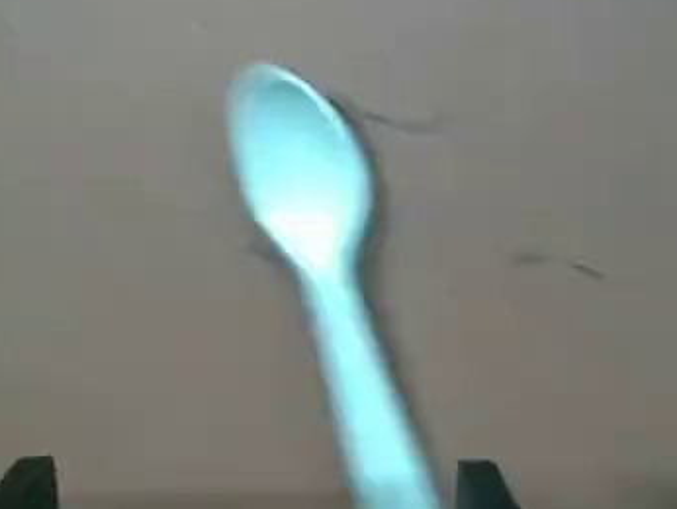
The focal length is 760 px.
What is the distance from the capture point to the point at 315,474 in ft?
0.80

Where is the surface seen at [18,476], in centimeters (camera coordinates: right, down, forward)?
(-5.5, 3.8, 13.0)

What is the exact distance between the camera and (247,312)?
230 millimetres

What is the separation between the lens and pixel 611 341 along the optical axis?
0.20m

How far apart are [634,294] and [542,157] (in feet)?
0.13

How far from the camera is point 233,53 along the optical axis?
0.20 meters

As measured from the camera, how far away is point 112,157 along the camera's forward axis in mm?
227

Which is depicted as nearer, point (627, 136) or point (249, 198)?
point (627, 136)

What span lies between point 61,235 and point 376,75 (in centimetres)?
12.0

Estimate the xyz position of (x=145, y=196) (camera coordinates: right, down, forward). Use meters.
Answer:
(-0.059, -0.018, 0.228)

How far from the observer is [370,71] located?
0.630 feet

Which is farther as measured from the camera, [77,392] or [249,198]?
[77,392]

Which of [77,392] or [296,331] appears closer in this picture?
[296,331]

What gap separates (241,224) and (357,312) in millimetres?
42

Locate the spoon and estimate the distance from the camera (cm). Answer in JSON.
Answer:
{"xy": [333, 294], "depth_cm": 21.7}

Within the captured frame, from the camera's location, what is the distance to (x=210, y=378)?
0.800 feet

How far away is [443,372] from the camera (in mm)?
215

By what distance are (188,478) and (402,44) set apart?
164 mm
